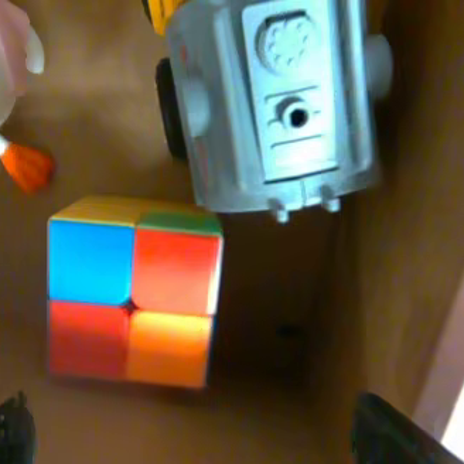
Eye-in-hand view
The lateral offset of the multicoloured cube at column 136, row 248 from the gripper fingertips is 0.013 m to the left.
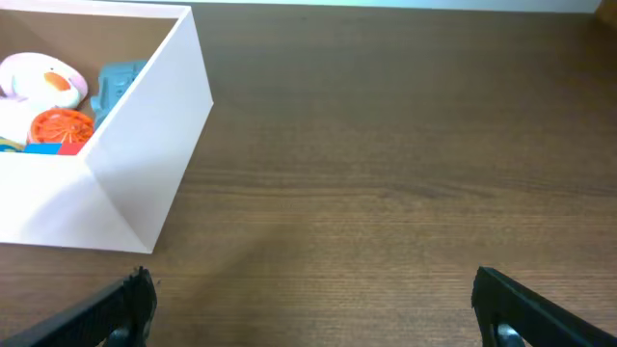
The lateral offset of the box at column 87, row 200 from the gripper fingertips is 0.124 m to the left.
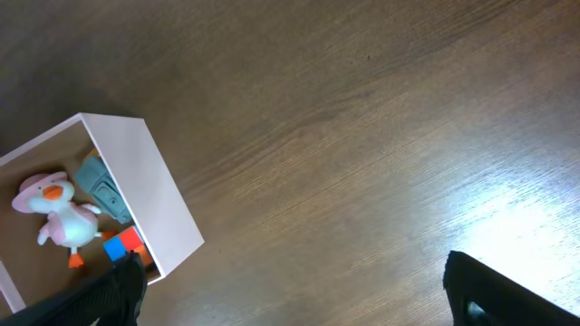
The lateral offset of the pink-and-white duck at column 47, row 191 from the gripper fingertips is 0.298 m to the left.
